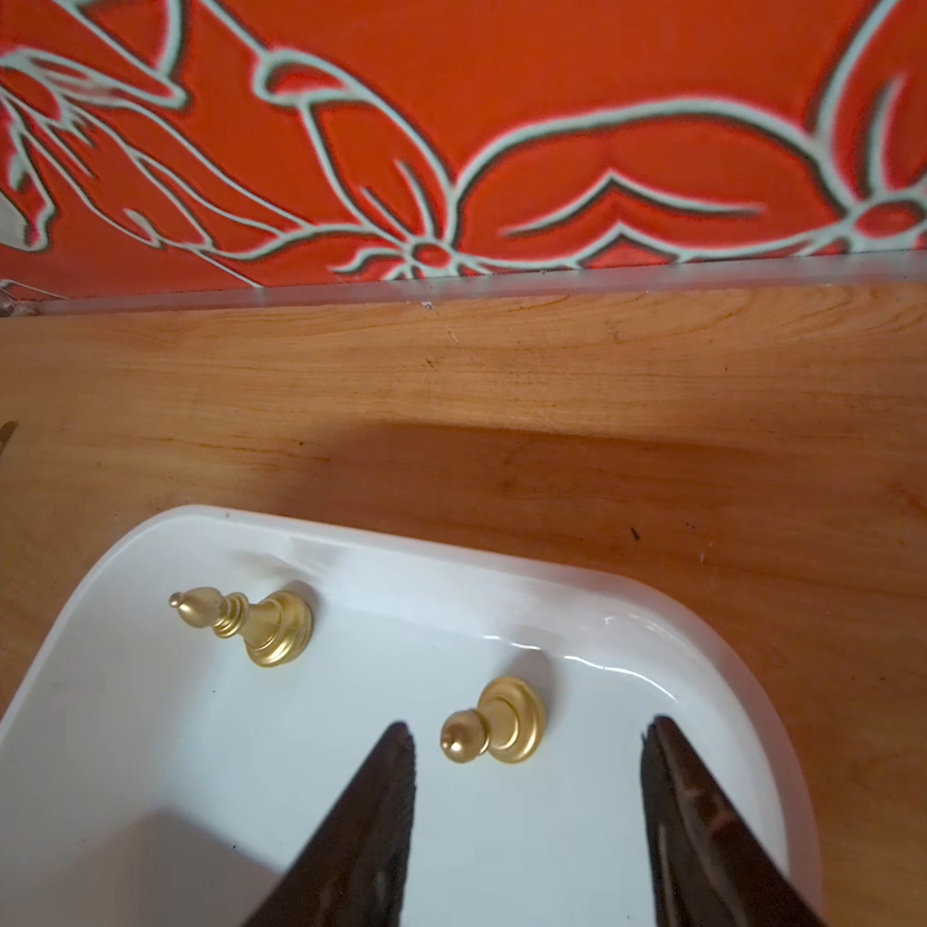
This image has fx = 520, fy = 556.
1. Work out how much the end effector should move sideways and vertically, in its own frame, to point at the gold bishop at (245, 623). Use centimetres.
Left 11.4 cm, down 6.0 cm
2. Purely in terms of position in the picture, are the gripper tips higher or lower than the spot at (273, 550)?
Lower
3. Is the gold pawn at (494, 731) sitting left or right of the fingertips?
Left
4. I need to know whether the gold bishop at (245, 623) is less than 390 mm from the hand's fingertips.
Yep
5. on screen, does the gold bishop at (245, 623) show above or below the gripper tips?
Above
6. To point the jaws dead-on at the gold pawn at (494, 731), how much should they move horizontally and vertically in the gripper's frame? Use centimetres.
Left 1.4 cm, down 6.5 cm
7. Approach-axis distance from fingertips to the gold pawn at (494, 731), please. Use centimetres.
5.2 cm
